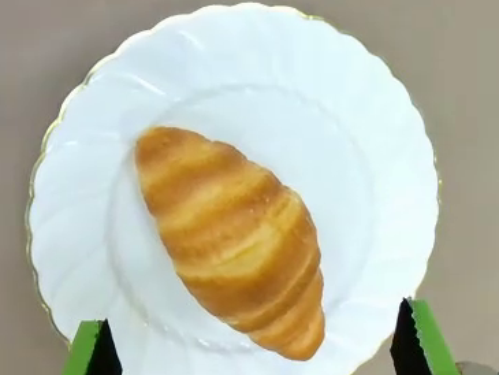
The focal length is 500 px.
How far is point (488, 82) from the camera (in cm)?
28.2
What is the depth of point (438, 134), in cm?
28.1
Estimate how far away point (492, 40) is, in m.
0.277
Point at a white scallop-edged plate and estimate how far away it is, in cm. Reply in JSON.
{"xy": [259, 78], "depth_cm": 23.9}
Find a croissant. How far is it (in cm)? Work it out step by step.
Position in the image: (237, 233)
Edge pixels: (175, 268), (306, 208)
Apparent span = √((306 − 175)² + (268 − 208)²) = 144 px
Real span ≈ 6.8 cm
Depth = focal length × real span ÷ apparent span = 500 × 6.8 ÷ 144 = 23.6 cm
